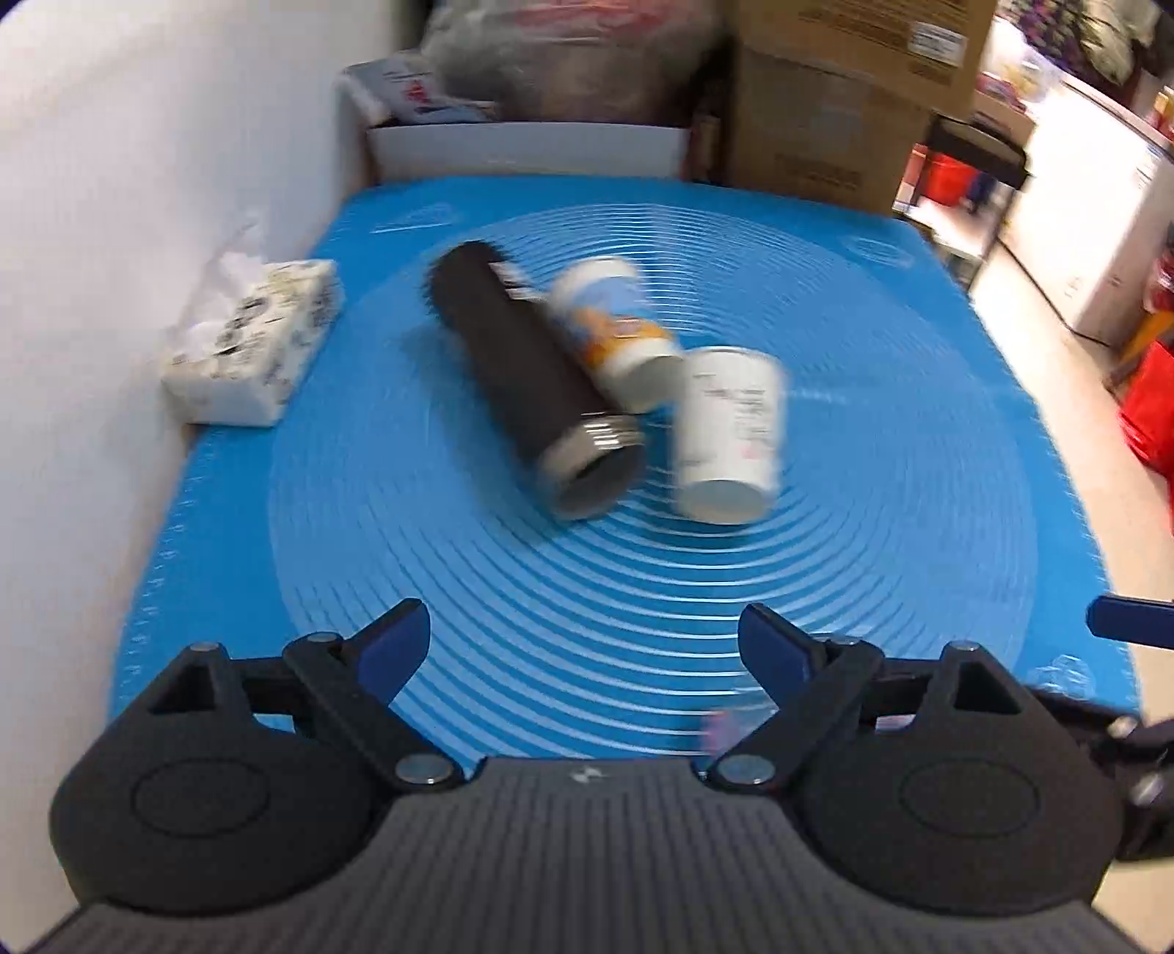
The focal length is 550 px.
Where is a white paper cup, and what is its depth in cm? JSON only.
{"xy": [727, 428], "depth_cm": 26.7}
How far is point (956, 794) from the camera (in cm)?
4.6
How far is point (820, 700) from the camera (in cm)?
7.5
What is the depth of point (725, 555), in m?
0.286
